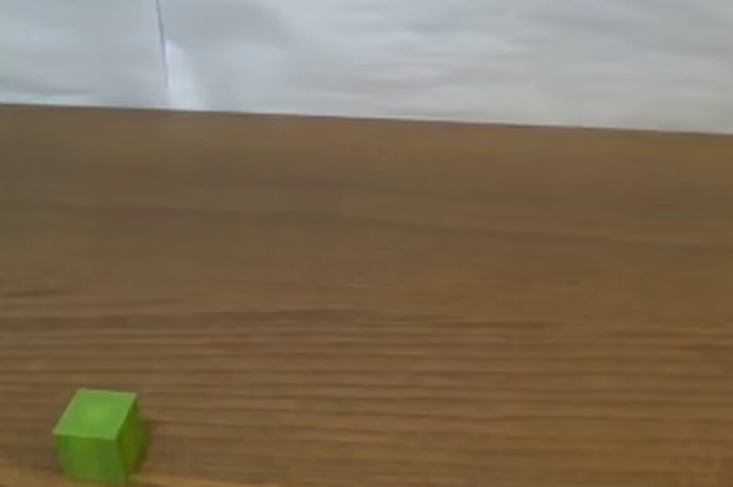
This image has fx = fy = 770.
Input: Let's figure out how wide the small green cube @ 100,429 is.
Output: Roughly 35mm.
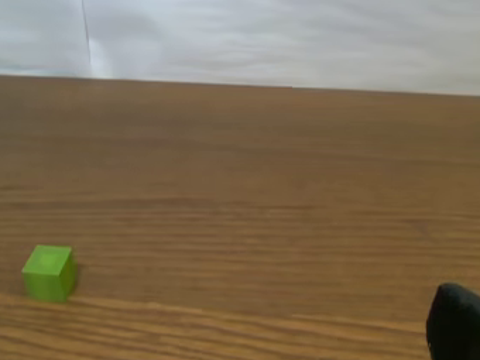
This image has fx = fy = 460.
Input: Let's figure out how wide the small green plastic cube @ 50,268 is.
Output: Roughly 34mm.
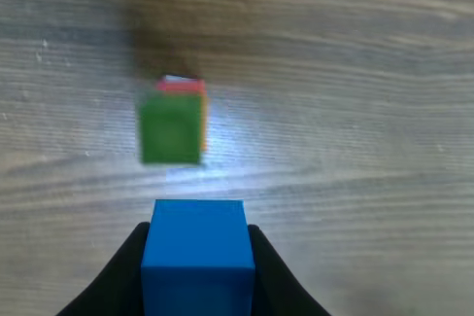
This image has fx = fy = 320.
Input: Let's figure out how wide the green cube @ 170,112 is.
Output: Roughly 22mm.
